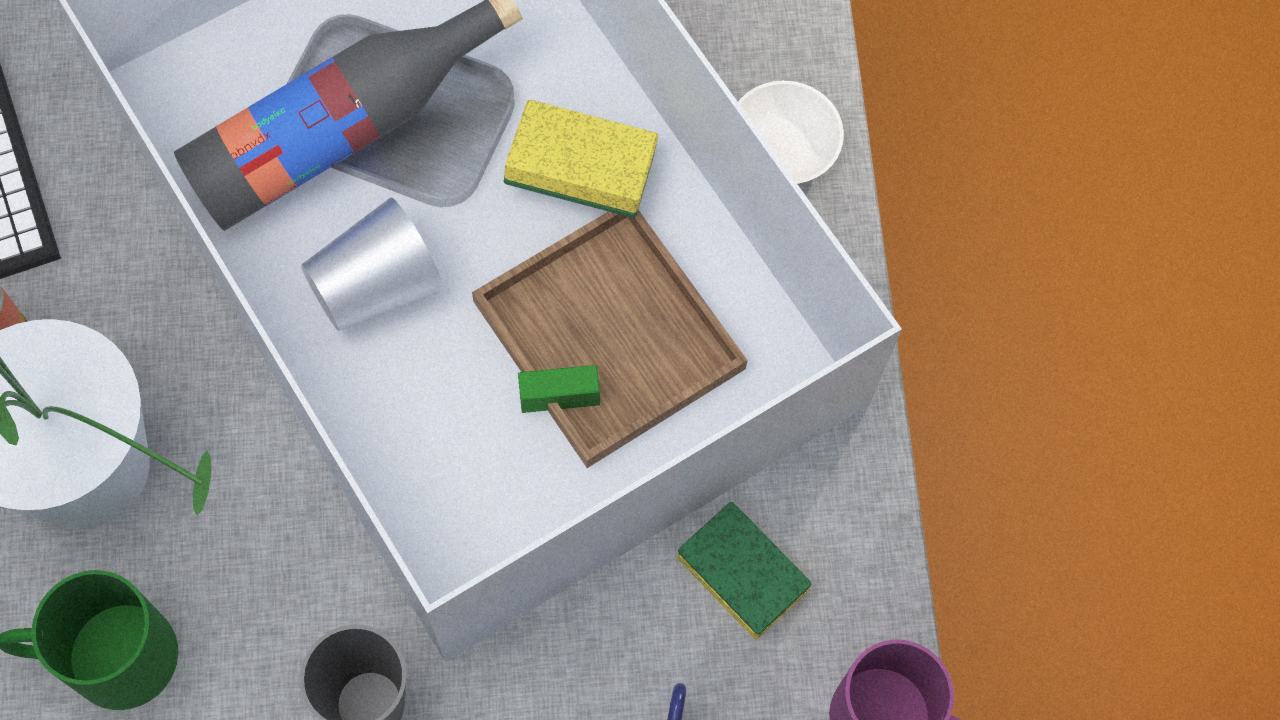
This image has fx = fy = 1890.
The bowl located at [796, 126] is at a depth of 1.63 metres.
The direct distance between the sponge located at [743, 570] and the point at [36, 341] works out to 0.56 metres.
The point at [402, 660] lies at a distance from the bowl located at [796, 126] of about 0.58 metres.
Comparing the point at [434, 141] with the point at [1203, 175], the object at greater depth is the point at [1203, 175].
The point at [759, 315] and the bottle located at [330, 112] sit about 0.39 metres from each other.
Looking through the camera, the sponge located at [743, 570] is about 1.47 metres away.
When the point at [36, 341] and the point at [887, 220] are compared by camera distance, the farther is the point at [887, 220].
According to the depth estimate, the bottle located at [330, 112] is 1.52 metres from the camera.
